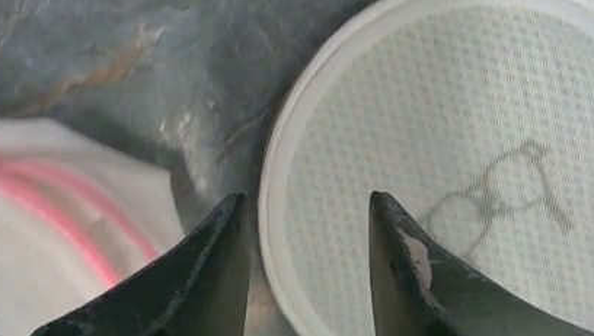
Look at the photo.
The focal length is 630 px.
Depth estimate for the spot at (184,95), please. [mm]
216 millimetres, roughly.

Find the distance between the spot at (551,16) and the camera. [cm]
I'd estimate 21.0 centimetres.

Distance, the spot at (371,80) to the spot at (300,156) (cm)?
Best guess: 3.6 centimetres.

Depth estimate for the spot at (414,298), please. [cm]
It's about 8.6 centimetres away.

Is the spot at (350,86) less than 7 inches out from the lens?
no

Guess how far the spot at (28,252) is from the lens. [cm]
18.8 centimetres.

